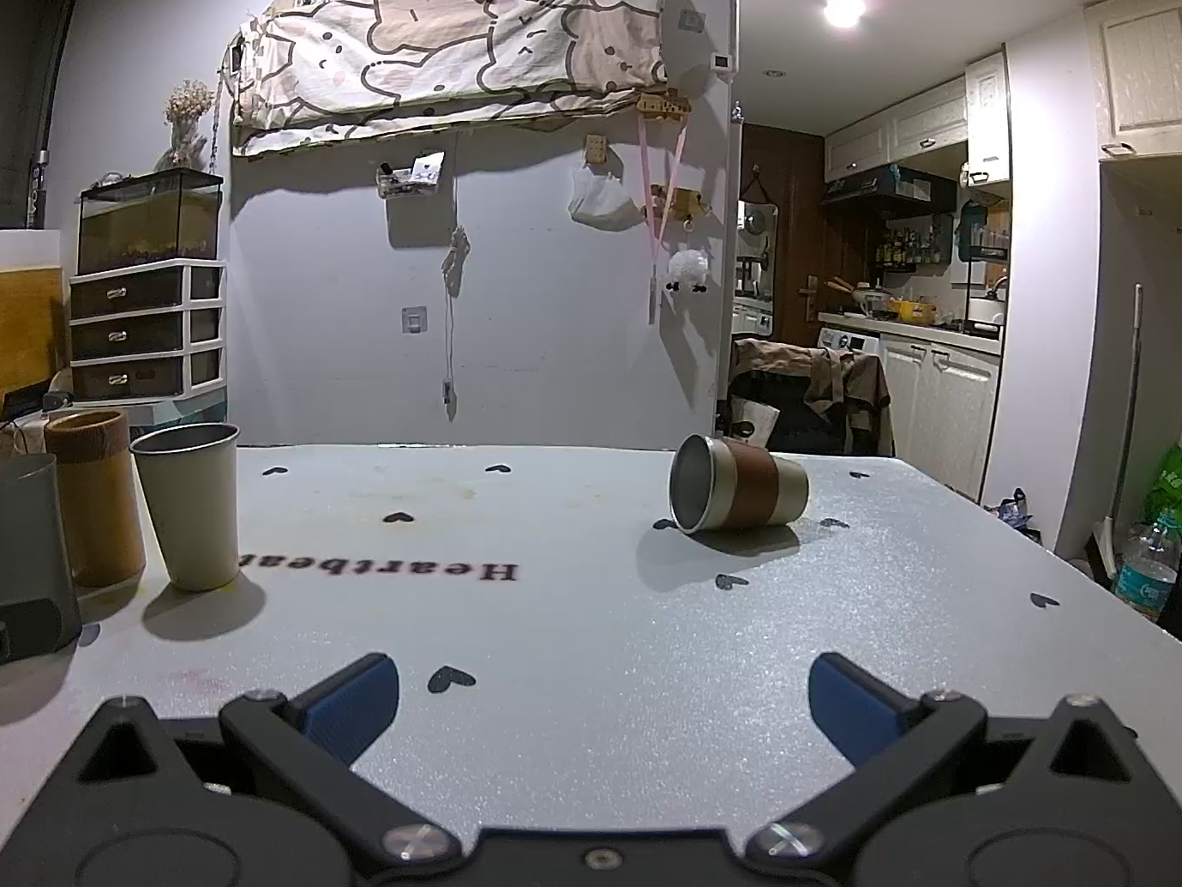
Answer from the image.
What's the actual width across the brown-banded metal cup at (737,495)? 7.3 centimetres.
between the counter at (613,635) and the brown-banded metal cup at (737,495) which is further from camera The brown-banded metal cup.
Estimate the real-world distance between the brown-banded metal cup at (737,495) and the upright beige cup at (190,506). 39.7 centimetres.
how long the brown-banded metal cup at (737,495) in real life 12.2 centimetres.
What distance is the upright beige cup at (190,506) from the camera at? 34.9 centimetres.
